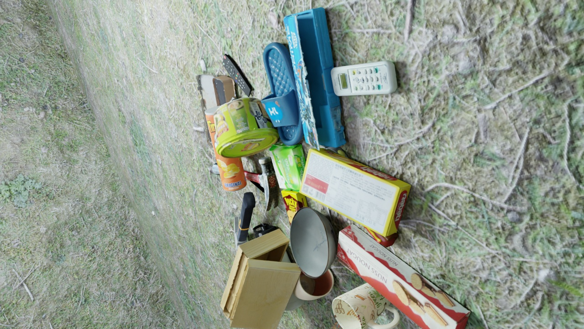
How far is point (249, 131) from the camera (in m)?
0.900
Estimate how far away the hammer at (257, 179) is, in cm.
116.2
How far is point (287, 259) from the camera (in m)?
1.103
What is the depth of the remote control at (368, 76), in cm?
68.1
